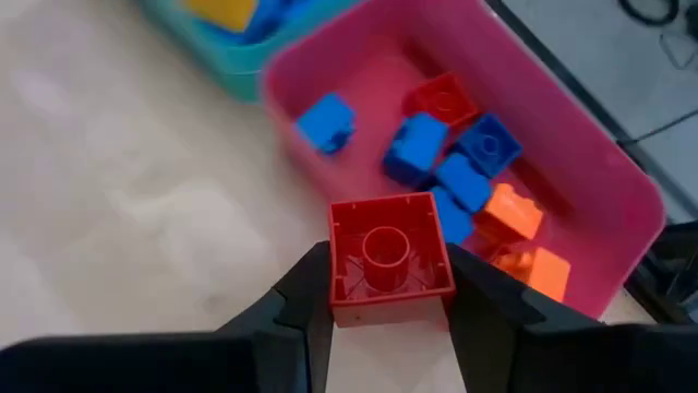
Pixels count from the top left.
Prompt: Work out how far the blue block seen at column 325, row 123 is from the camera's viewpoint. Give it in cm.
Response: Maybe 18.7 centimeters.

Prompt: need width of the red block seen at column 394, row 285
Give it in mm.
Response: My estimate is 30 millimeters.

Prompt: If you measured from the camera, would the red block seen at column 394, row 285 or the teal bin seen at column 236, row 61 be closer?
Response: The red block is nearer the lens.

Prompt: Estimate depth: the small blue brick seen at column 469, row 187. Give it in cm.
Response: I'd say 19.7 centimeters.

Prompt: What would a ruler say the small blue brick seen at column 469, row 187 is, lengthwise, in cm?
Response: It measures roughly 3.2 centimeters.

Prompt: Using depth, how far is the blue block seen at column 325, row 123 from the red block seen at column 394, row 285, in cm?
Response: Roughly 11.6 centimeters.

